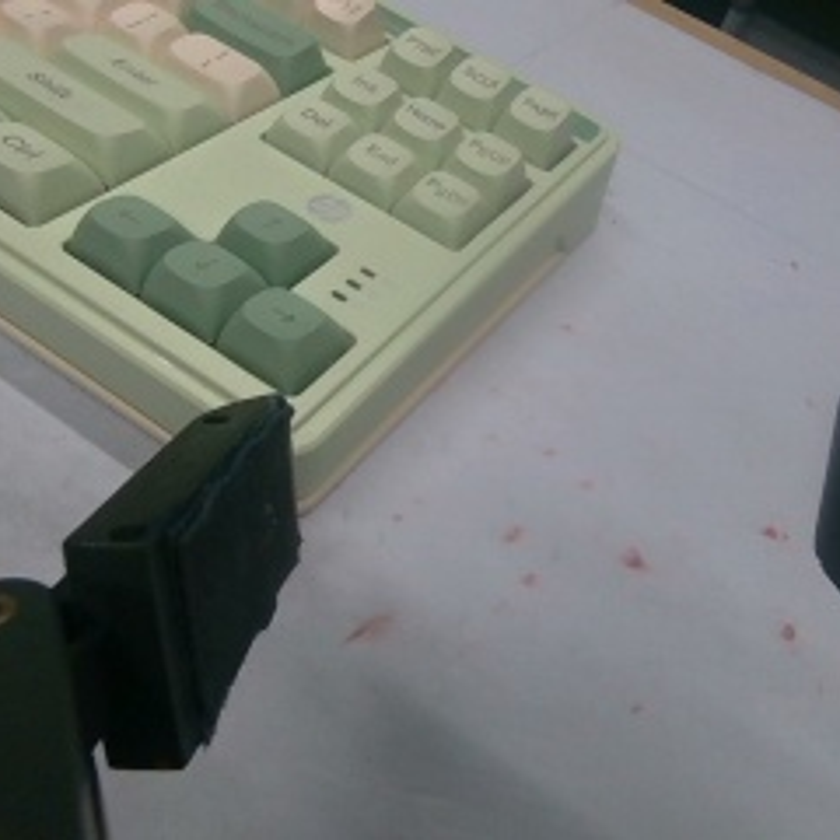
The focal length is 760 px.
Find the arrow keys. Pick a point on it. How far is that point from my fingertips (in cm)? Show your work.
Where the fingertips would meet: at (559, 464), depth ~ 11.2 cm
Arrow keys: at (211, 278), depth ~ 14.4 cm
Forward = object depth - fingertip depth = 14.4 - 11.2 = 3.2 cm
Right of the fingertips ~ -6.3 cm
Down from the fingertips ~ -3.3 cm
Straight-line distance = sqrt(forward**2 + right**2 + down**2) = sqrt(3.2**2 + (-6.3)**2 + (-3.3)**2) = 7.8 cm
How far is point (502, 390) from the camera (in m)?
0.188
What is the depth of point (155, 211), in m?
0.152
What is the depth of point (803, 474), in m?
0.201
